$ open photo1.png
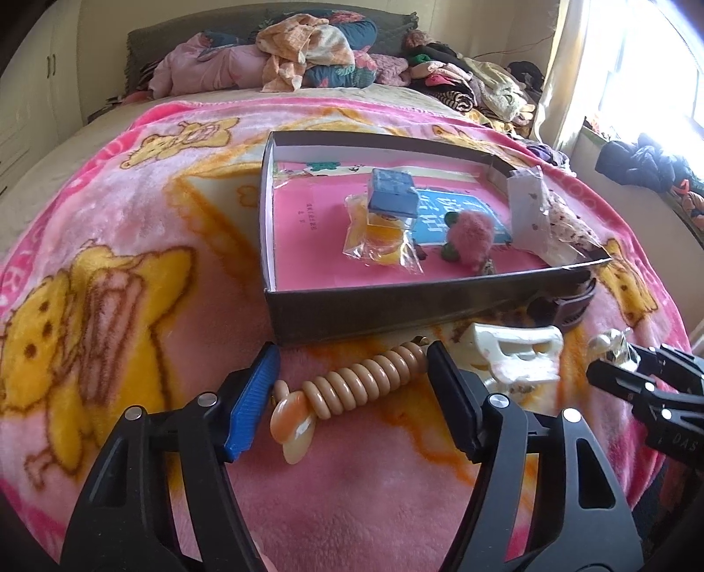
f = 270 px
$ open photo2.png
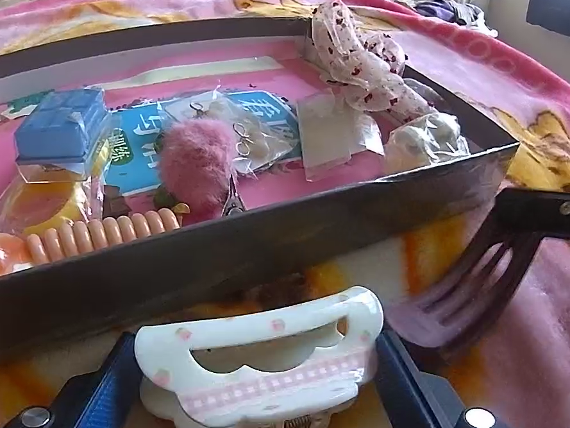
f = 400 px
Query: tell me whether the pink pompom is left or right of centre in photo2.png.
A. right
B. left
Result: B
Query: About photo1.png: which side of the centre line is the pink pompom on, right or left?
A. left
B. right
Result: B
